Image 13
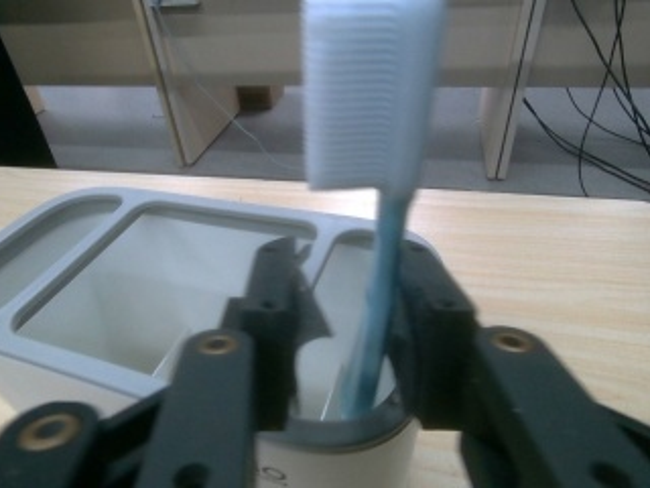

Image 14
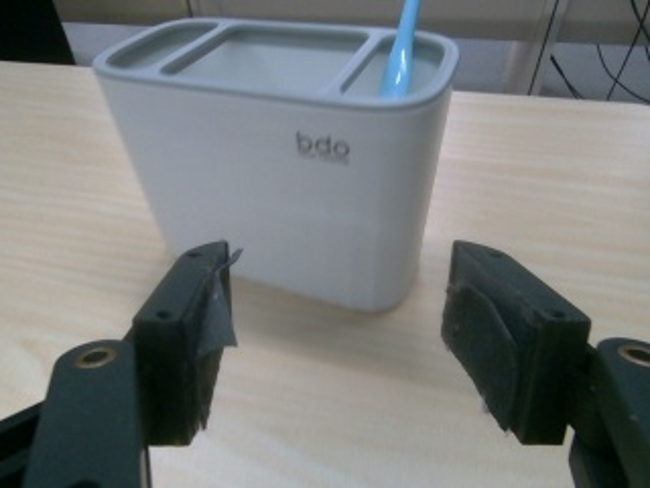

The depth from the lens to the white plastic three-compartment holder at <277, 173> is 0.6ft.
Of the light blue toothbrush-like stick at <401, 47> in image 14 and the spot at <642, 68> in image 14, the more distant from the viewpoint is the spot at <642, 68> in image 14.
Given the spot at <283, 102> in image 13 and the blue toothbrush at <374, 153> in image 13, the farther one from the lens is the spot at <283, 102> in image 13.
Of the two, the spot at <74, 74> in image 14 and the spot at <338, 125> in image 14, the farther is the spot at <74, 74> in image 14.
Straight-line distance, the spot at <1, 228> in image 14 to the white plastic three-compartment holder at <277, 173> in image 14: 0.7ft.
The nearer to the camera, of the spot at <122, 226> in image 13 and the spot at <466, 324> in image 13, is the spot at <466, 324> in image 13.
